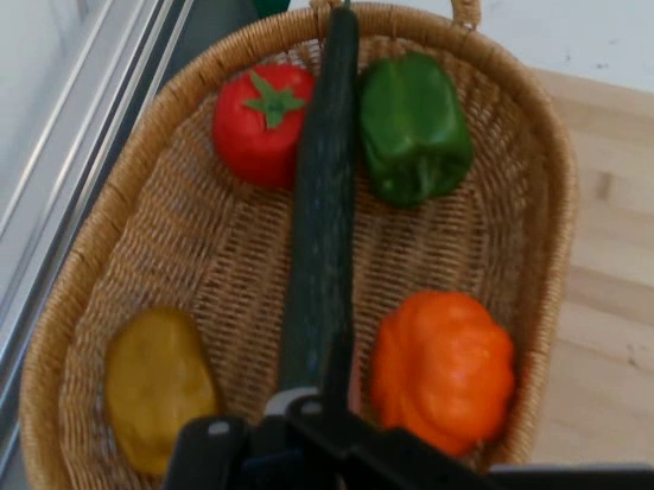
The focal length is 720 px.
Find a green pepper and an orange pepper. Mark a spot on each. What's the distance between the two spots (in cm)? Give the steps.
Green pepper: pixel (416, 138), depth ~ 41.0 cm
Orange pepper: pixel (442, 361), depth ~ 34.6 cm
Difference in the image plane ~ 11.6 cm
Depth difference = 41.0 - 34.6 = 6.4 cm
Straight-line distance = sqrt(difference in the image plane**2 + depth difference**2) = sqrt(11.6**2 + 6.4**2) = 13.2 cm
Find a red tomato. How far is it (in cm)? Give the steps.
Position in the image: (259, 112)
Opposite edges: (247, 180), (270, 65)
Size in pixels = sqrt((270 - 247)**2 + (180 - 65)**2) = 117 px
Real size ~ 7.3 cm
Distance = focal length * real size / size in pixels = 720 * 7.3 / 117 = 44.9 cm
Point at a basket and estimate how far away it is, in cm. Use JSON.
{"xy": [175, 234], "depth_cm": 45.9}
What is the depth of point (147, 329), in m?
0.390
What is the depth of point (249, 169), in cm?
43.6
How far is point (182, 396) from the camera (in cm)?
37.4
